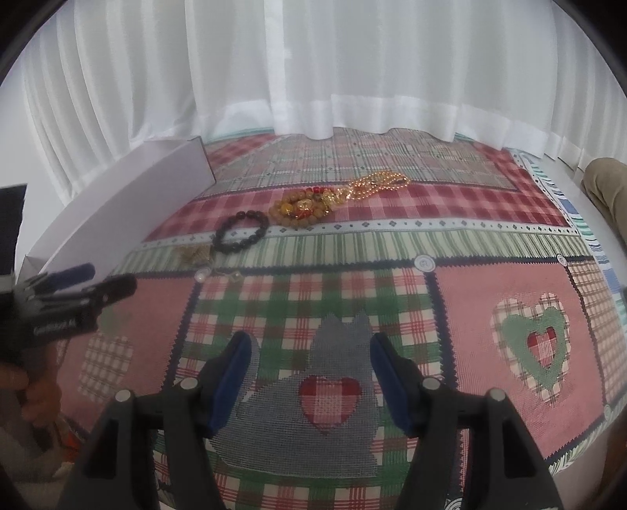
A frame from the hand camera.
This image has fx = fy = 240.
- How far away from the viewer does pixel [268, 84] sit (cm)? Roughly is fine.
- about 42 cm
- hey which is further back, pixel [465, 344] or the curtain located at [313, 70]
- the curtain located at [313, 70]
- How far is pixel [214, 249] from me, looking through this camera (cm)? Roughly is fine.
- about 28 cm
- Give the depth of pixel [310, 396] relative to the camera. [cm] Roughly is fine.
- about 16 cm
- Tell me the distance from the viewpoint to pixel [195, 167]. [cm] Roughly is fine.
- about 35 cm
- Find the depth of pixel [450, 282]. [cm] Roughly is fine.
- about 21 cm
- Tell me the distance from the camera to pixel [285, 259]. [cm] Roughly is fine.
- about 26 cm
- Roughly how far is pixel [285, 259] from the curtain located at [313, 70] in the actual scene (cm)? Roughly is fine.
- about 39 cm
